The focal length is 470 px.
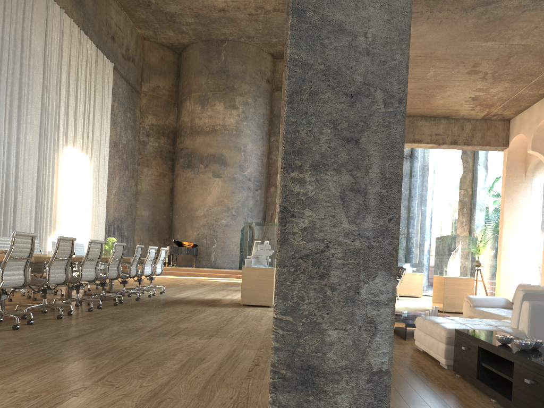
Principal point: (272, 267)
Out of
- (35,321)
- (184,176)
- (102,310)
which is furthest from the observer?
(184,176)

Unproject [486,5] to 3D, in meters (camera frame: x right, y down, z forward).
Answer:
(2.41, -2.94, 5.24)

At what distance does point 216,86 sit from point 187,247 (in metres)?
8.04

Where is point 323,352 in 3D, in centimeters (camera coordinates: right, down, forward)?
(19, 31, 172)

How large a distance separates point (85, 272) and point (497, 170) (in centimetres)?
3833

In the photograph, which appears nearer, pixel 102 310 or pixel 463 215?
pixel 102 310

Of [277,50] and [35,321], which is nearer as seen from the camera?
[35,321]

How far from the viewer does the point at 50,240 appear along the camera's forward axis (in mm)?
15152

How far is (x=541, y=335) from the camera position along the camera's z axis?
12.9 feet

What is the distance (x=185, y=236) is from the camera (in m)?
23.5

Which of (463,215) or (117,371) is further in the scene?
(463,215)

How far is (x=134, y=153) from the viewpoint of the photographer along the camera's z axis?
2287cm

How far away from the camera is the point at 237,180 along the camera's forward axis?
23165 mm

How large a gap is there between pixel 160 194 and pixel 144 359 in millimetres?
21429

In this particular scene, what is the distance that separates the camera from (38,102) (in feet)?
46.3

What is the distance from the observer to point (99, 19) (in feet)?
60.0

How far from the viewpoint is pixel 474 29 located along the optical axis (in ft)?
19.0

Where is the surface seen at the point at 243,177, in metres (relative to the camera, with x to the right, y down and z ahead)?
(-1.42, -4.47, 23.31)

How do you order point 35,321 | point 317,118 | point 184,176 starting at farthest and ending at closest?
point 184,176, point 35,321, point 317,118

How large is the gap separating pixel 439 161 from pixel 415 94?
10.5m

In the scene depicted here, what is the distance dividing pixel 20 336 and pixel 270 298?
467cm

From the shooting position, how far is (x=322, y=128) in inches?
67.5

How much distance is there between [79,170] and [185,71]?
981 centimetres
